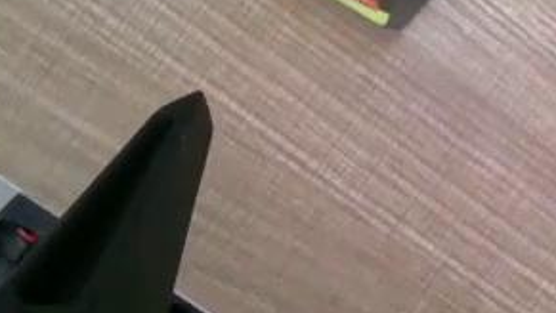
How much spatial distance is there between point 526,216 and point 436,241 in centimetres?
3.5

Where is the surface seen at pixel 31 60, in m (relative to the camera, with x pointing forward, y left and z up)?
(0.231, 0.081, 0.033)

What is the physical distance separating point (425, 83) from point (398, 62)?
1.2 cm

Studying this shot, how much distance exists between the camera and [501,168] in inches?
8.68

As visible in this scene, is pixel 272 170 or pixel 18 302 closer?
pixel 18 302

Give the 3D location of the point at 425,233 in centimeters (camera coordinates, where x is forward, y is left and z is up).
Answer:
(22.5, -5.4, -2.8)

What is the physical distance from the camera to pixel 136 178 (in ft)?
0.33

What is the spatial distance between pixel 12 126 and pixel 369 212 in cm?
12.6

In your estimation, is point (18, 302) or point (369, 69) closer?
point (18, 302)

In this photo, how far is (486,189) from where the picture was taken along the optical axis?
22.2 cm

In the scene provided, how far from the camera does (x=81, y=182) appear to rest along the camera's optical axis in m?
0.23

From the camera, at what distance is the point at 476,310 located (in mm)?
226

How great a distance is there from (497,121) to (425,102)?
0.03m

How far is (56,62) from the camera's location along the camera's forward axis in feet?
0.76

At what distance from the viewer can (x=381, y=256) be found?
228 mm

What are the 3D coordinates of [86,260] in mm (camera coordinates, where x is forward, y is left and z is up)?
(90, 25, -14)

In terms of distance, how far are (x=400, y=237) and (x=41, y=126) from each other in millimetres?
130

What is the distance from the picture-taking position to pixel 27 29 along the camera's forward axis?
0.23 metres

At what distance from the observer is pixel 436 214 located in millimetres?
224

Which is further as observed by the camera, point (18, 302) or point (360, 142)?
point (360, 142)

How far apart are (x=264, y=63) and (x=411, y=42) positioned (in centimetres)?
5.3
